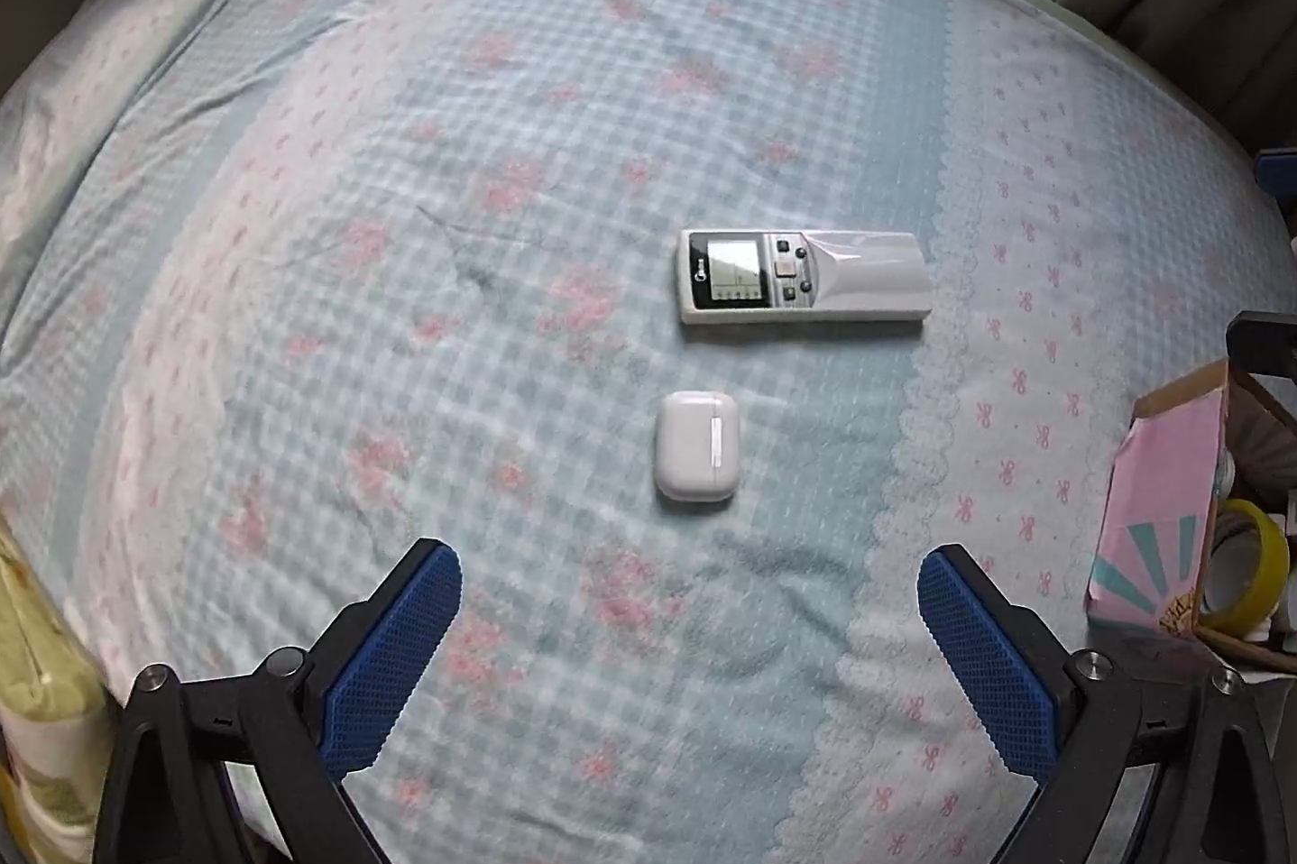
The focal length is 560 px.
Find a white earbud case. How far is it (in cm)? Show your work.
Pixel: (694, 445)
Opposite edges: (696, 391), (696, 504)
Size in pixels = 504 - 391 = 113 px
Physical size ≈ 6.2 cm
Depth = focal length * physical size / size in pixels = 560 * 6.2 / 113 = 30.7 cm
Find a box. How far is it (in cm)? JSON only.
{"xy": [1162, 506], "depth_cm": 25.6}
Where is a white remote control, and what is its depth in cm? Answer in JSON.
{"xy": [803, 276], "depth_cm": 33.0}
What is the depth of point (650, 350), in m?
0.329
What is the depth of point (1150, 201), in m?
0.397
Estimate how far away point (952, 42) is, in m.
0.425
